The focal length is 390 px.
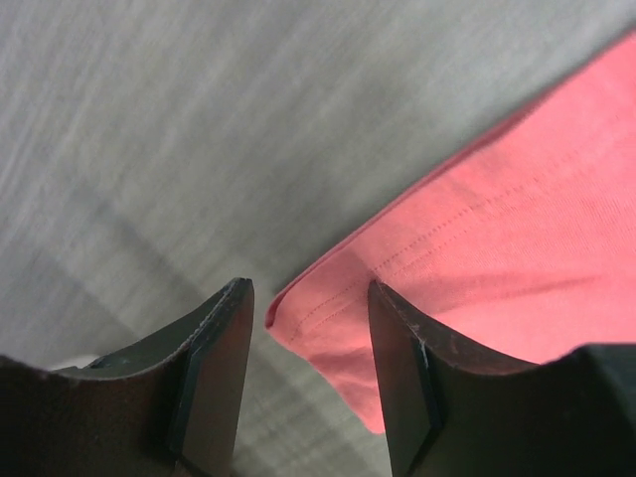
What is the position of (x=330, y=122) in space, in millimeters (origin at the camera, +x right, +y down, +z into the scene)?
(4, -41, 136)

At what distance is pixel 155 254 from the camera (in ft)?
0.576

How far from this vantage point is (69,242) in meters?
0.186

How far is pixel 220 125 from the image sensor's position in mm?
146

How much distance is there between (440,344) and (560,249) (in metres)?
0.073

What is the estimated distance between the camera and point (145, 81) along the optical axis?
0.483 feet

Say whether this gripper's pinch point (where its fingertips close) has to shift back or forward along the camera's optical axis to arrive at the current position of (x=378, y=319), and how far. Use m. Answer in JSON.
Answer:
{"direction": "back", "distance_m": 0.021}

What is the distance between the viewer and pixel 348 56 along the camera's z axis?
12.7 centimetres

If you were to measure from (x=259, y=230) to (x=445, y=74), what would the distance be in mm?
87

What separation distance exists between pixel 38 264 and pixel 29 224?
2.2 centimetres

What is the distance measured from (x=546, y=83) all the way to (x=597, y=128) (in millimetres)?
20

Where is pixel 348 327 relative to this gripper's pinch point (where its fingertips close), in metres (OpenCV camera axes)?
(0.015, 0.017, 0.011)

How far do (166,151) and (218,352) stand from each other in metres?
0.094

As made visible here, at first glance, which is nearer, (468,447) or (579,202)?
(468,447)

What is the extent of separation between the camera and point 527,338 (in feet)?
0.475

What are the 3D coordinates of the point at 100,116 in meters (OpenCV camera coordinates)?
(-0.089, -0.050, 0.157)

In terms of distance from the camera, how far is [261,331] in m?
0.176

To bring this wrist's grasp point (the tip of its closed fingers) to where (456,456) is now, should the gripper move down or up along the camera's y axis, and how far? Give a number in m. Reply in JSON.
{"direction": "down", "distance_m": 0.019}

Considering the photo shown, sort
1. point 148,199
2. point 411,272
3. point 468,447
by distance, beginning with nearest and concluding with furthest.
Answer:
point 468,447 → point 411,272 → point 148,199

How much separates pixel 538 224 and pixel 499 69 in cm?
5.1

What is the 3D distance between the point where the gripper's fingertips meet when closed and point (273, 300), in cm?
2.5

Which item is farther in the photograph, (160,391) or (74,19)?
(74,19)

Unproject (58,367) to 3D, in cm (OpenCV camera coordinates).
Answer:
(-14.9, 7.2, 22.1)

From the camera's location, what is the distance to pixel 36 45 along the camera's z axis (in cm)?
15.3

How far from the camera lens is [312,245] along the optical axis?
0.154m

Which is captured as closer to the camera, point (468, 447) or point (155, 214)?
point (468, 447)

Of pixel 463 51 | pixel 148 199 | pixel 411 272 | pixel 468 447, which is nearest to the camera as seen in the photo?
pixel 468 447
